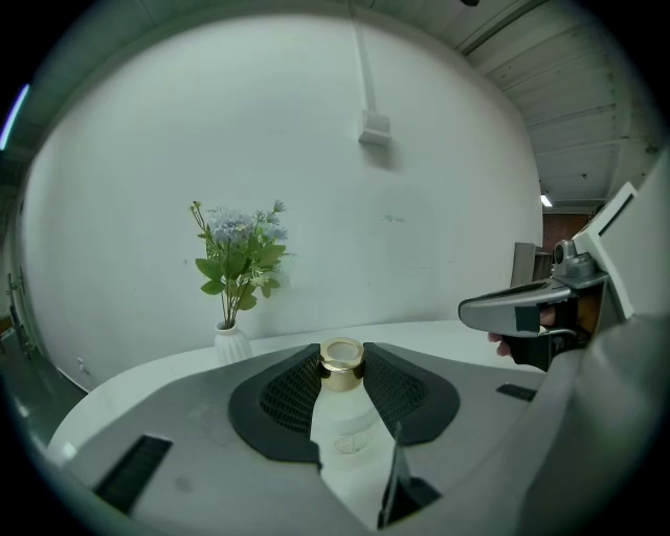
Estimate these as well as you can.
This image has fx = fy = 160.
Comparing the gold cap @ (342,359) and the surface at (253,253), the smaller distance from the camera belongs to the gold cap @ (342,359).
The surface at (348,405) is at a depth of 21.3 cm.
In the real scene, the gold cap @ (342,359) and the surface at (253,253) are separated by 19.5 cm, point to point.
